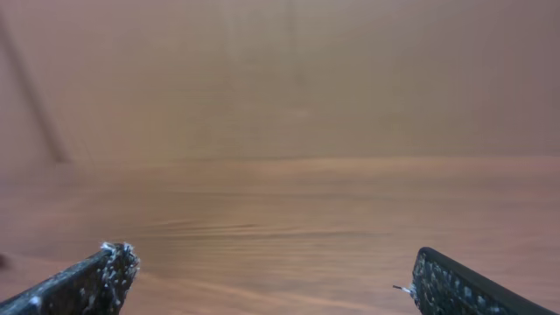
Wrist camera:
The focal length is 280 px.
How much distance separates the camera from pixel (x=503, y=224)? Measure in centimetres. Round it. Roughly 36 centimetres.
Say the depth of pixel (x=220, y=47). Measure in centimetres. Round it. Looks like 62 centimetres.
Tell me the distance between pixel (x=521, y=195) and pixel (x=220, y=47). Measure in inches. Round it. roughly 24 inches
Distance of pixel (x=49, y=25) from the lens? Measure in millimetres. Roughly 744 millimetres.
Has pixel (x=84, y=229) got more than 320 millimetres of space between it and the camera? Yes.
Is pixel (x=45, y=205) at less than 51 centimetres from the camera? No.
